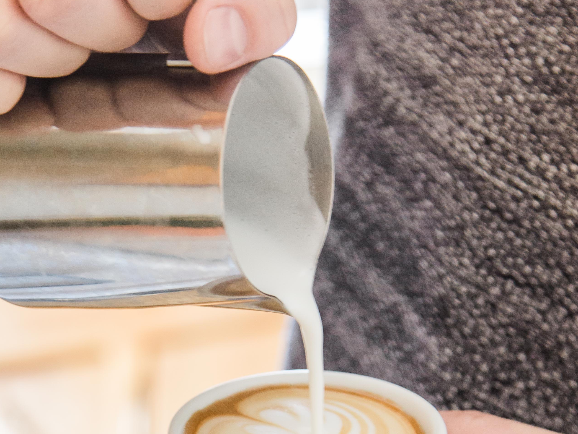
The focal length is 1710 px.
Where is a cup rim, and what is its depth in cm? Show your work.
Location: (331, 380)
Opposite edges: (168, 428), (445, 425)
Span in the image = √((445 - 168)² + (428 - 425)²) = 277 px
Physical span ≈ 9.5 cm
Depth = focal length · physical span / span in the image = 1710 · 9.5 / 277 = 58.6 cm
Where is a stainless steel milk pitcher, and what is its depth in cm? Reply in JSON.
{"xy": [140, 180], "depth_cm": 49.7}
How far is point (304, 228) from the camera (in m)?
0.545
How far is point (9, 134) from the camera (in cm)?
51.1
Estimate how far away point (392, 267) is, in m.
0.651
